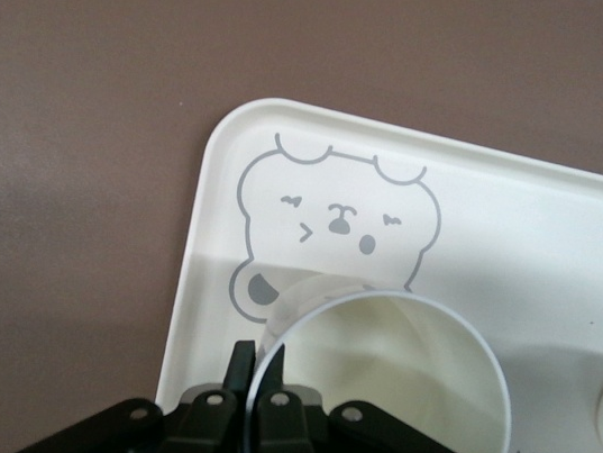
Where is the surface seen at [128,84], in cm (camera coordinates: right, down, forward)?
(-8.1, -6.7, 20.0)

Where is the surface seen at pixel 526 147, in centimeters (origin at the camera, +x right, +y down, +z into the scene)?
(12.0, -4.2, 23.5)

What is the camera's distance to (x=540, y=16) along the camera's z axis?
0.24 meters

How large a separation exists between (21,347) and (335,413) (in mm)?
155

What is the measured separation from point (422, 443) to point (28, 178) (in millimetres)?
191

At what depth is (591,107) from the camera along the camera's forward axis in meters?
0.24

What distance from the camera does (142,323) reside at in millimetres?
200

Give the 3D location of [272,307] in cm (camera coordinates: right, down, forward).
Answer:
(-1.4, 3.8, 20.7)

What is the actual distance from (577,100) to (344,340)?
0.598 ft

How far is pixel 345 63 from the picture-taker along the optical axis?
0.22 metres

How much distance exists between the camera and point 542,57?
0.24 metres

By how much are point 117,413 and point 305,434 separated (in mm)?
49

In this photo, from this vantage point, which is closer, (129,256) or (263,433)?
(263,433)

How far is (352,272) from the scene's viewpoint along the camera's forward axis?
214 millimetres

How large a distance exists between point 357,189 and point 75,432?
0.15 meters

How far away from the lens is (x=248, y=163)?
205 mm

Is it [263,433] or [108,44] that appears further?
[108,44]

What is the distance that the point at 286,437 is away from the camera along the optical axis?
9.8 centimetres

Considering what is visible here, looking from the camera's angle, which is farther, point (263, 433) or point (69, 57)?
point (69, 57)

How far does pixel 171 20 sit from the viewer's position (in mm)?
204

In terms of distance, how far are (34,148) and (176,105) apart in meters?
0.07
